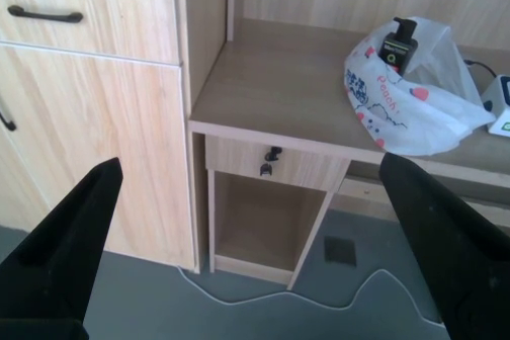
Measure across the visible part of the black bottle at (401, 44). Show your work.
Real size ≈ 5.9 cm
Opposite edges: (385, 37), (414, 51)
Size in the image = √((414 − 385)² + (51 − 37)²) = 32 px
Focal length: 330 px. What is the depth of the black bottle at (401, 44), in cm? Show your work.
Distance = focal length × real size / size in the image = 330 × 5.9 / 32 = 60.8 cm
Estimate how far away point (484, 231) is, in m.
0.087
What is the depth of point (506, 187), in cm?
59.3
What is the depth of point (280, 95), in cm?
66.0
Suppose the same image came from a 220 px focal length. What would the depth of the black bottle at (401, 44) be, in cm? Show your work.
Distance = focal length × real size / size in the image = 220 × 5.9 / 32 = 40.6 cm
